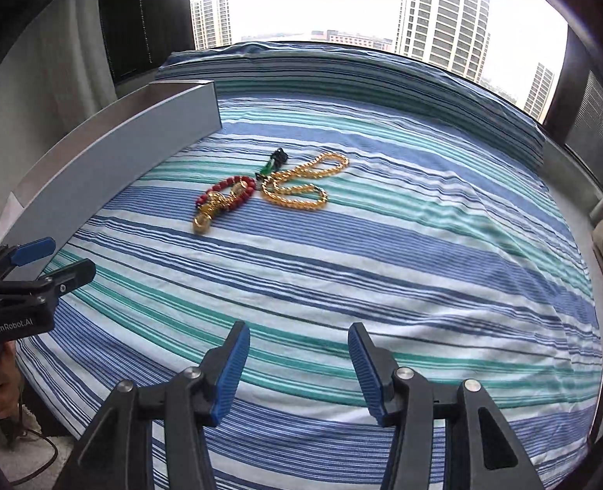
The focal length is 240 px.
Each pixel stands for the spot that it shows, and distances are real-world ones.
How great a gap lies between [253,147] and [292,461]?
15.05 inches

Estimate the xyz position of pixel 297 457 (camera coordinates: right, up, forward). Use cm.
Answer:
(-0.2, -14.9, 11.9)

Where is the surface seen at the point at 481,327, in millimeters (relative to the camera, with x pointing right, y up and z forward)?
(181, -78, 177)

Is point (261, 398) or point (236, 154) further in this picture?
point (236, 154)

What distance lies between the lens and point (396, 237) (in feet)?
0.793

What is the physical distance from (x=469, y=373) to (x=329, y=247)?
0.184 metres

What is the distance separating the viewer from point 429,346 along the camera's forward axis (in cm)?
17.1

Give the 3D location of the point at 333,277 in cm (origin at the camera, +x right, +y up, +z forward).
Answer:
(2.8, -2.9, 21.0)

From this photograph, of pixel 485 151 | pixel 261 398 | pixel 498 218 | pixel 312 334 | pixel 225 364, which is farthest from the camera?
pixel 485 151

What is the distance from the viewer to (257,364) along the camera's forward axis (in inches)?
6.41

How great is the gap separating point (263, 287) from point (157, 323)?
0.342ft

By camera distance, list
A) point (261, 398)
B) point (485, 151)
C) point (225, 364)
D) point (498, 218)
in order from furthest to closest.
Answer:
point (485, 151), point (498, 218), point (261, 398), point (225, 364)

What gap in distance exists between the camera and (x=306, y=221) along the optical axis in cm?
25.0

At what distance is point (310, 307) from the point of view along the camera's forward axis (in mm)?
193

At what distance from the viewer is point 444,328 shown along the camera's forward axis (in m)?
0.178

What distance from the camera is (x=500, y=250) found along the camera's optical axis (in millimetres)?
235

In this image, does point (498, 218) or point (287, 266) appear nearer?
point (287, 266)

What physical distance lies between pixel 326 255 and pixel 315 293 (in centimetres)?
4.1

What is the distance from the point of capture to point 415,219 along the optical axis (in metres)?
0.257

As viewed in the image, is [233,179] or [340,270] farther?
[233,179]

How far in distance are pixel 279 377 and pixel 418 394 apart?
12.2cm

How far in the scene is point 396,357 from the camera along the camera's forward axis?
0.548ft

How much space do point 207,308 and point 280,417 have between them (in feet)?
0.356
